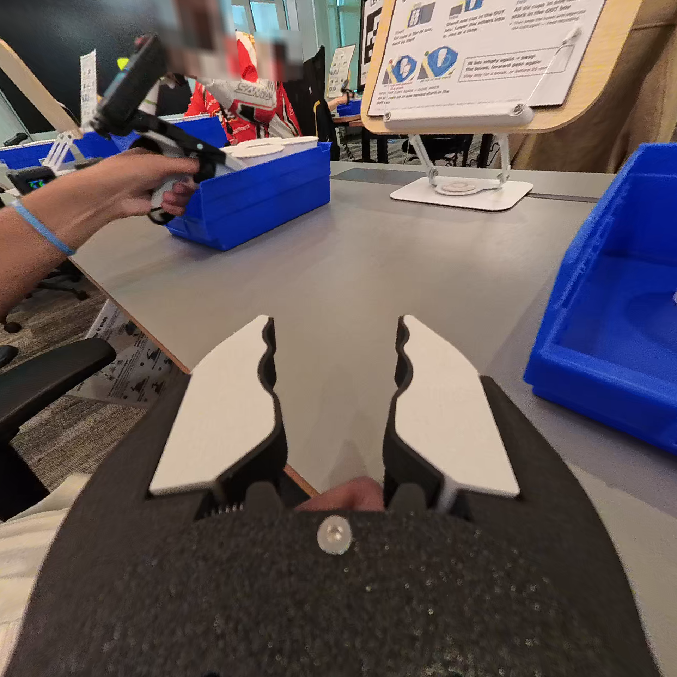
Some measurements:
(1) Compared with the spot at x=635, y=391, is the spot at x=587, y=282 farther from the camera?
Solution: Yes
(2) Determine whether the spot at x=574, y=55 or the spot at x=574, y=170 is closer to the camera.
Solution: Should be the spot at x=574, y=55.
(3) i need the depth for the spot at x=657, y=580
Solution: It's 4.8 in away.
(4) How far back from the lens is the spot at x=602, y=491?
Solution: I'd say 5.9 in.
